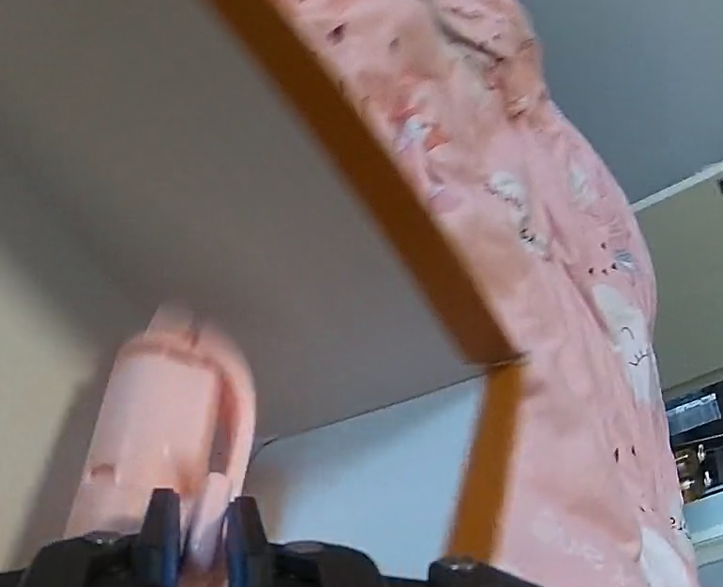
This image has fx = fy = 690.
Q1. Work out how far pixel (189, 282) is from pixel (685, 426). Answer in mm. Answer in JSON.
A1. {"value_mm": 4659}

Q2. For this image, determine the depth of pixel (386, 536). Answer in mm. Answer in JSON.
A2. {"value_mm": 195}

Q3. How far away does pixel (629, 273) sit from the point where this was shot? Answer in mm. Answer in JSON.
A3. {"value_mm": 1202}

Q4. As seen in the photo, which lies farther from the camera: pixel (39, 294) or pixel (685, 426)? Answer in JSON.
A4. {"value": "pixel (685, 426)"}

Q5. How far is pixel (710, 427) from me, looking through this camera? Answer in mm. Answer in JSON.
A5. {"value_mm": 4308}

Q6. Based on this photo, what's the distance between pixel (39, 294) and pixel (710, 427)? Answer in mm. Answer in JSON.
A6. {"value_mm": 4880}

